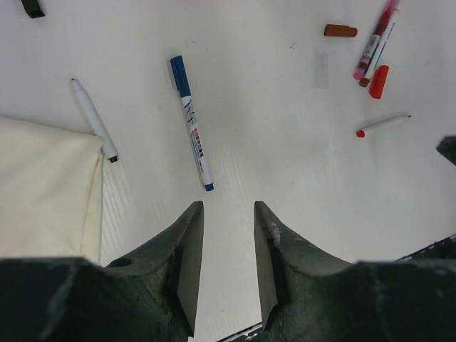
If the pink pen at (363, 64) were stacked directly on top of the blue cap at (178, 67), which way would the pink pen at (363, 64) have to shift sideways in the image: right or left? -> left
Is the statement 'the white pen at (110, 149) is to the right of the gripper, as the camera sees it' true or false? -> false
After flipping this image so left swaps with right, is the pink pen at (363, 64) on the left or right? -> left
In pixel coordinates, is x of the red cap at (377, 85) minus x of the white pen at (110, 149) positive or negative? -> positive
To get the blue cap at (178, 67) sliding away from the brown cap at (331, 30), which side of it do I hit, left or right, camera view? -> right
